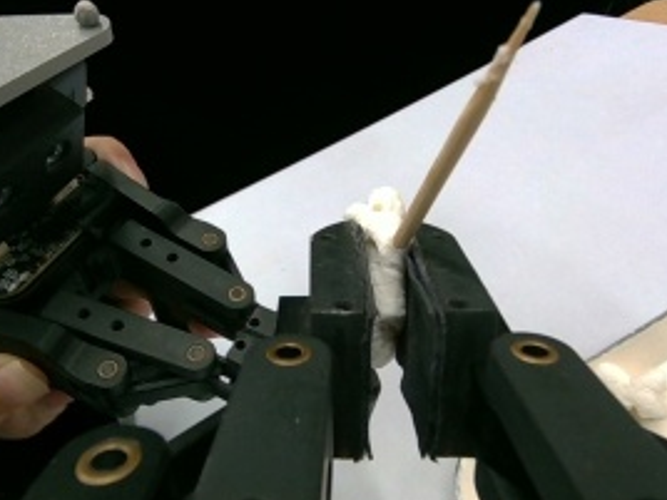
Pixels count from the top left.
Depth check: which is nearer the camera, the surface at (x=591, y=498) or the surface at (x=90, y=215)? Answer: The surface at (x=591, y=498).
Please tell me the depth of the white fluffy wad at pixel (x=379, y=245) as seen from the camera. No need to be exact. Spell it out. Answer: Ten centimetres.
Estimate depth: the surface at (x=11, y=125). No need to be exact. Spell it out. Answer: Thirteen centimetres.
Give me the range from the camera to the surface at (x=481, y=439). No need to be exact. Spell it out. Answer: Eight centimetres.
